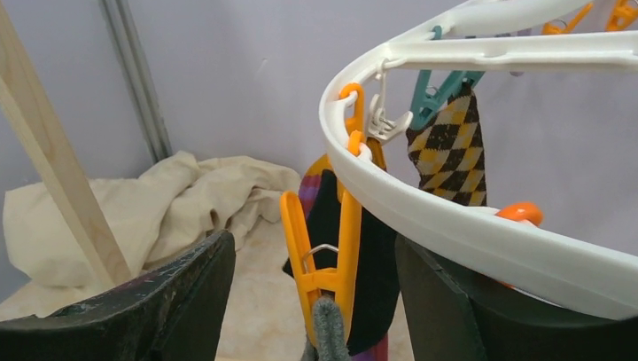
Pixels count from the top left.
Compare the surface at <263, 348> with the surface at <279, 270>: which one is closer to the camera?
the surface at <263, 348>
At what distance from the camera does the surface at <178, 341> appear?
3.5 in
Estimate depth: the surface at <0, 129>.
20.9 in
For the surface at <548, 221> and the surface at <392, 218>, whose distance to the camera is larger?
the surface at <548, 221>
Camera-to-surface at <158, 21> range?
24.4 in
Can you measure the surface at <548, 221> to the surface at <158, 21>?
26.0 in
